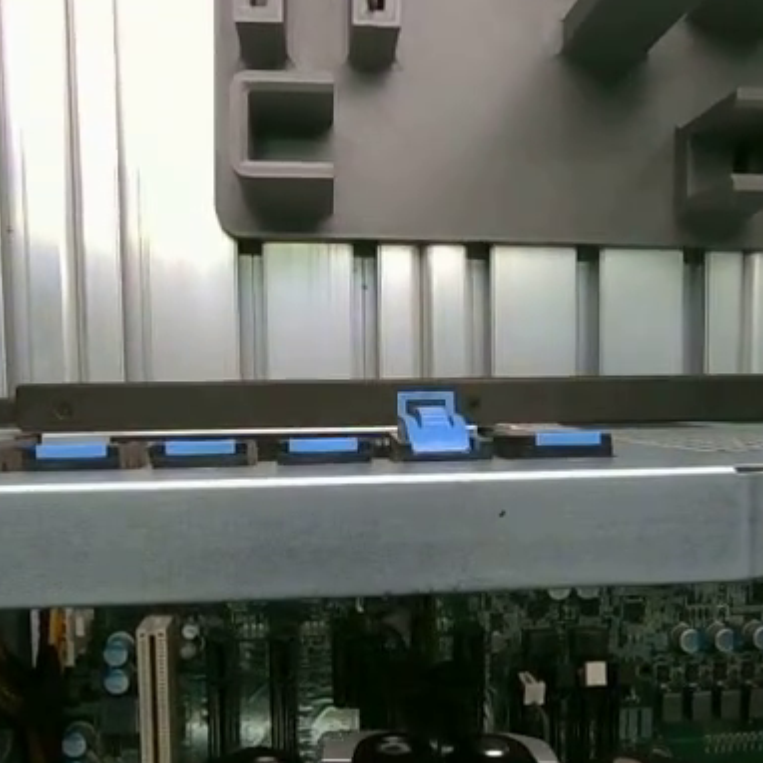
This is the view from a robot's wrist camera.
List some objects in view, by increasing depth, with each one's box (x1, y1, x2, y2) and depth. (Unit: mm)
blue plastic clip: [34, 443, 110, 461]; 126 mm
blue plastic clip: [162, 439, 238, 457]; 129 mm
blue plastic clip: [288, 435, 360, 455]; 130 mm
blue plastic clip: [535, 429, 605, 447]; 133 mm
blue plastic clip: [397, 391, 471, 455]; 144 mm

